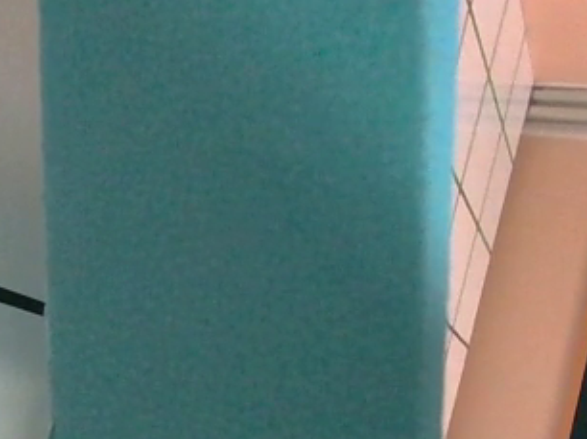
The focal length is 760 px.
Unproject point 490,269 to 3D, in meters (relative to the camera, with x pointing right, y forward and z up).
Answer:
(0.210, 0.846, -0.056)

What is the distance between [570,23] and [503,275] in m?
0.256

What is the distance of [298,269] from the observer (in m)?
0.053

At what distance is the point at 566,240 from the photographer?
0.835 metres

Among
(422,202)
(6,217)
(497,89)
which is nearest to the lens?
(422,202)

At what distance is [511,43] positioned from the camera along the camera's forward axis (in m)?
0.725

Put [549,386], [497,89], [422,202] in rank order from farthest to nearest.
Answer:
[549,386] > [497,89] > [422,202]

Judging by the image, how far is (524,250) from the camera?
844mm

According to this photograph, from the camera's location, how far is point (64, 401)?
5.4cm

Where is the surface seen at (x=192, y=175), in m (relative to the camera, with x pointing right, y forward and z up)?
(-0.007, 0.053, 0.003)

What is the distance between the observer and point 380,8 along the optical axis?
53mm

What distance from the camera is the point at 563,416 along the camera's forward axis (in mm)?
778

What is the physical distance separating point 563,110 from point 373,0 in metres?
0.863

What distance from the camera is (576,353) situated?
2.608 ft

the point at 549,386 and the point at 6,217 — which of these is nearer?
the point at 6,217

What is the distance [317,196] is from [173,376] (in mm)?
16

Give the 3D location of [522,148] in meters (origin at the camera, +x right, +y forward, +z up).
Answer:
(0.249, 0.881, 0.075)

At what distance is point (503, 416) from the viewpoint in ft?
2.599

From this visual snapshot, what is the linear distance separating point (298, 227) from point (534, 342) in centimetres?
80.7

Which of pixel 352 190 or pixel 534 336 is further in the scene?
pixel 534 336

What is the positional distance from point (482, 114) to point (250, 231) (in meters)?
0.645
